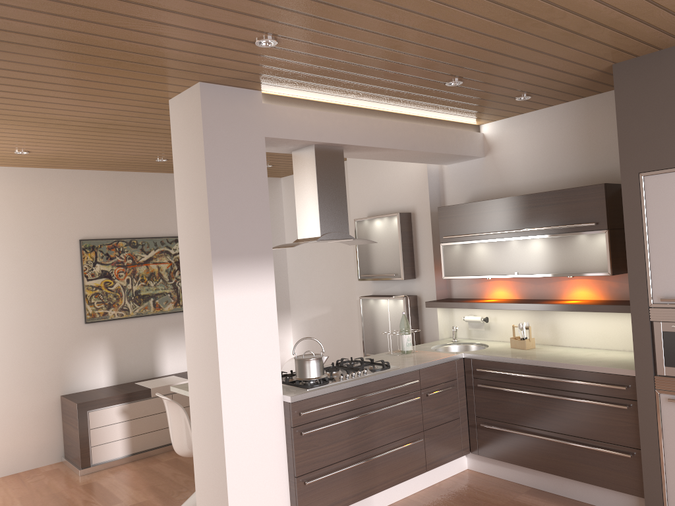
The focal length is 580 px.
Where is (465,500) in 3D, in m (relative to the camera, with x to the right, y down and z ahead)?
(0.86, 1.66, 3.93)

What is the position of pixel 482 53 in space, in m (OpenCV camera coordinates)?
(0.76, -1.04, 3.05)

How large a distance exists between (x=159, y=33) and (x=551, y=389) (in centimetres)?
315

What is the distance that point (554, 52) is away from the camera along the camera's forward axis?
3.12 meters

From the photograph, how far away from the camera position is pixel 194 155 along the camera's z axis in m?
3.28

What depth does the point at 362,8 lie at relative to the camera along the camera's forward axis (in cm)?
240

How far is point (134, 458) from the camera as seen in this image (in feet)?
17.2

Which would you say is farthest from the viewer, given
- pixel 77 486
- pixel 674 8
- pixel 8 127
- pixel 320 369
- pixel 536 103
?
pixel 77 486

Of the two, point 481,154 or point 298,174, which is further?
point 481,154

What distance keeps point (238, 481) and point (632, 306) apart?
2.45 metres

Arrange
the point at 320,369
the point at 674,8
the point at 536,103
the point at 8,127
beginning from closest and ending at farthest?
the point at 674,8 → the point at 320,369 → the point at 8,127 → the point at 536,103

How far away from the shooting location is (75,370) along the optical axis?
18.0 feet

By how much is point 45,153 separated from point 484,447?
4.14 m

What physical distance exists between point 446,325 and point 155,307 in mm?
2941

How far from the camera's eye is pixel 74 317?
18.0 feet

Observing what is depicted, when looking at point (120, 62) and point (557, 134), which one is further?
point (557, 134)

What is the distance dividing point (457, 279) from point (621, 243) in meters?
1.52

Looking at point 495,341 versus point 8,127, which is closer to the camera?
point 8,127

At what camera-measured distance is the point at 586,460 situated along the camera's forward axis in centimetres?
369

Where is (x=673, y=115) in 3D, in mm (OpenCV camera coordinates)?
(1823, -746, 3172)

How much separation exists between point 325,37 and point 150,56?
2.74ft

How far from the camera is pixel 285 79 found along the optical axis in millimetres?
3255

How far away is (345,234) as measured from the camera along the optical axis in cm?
389
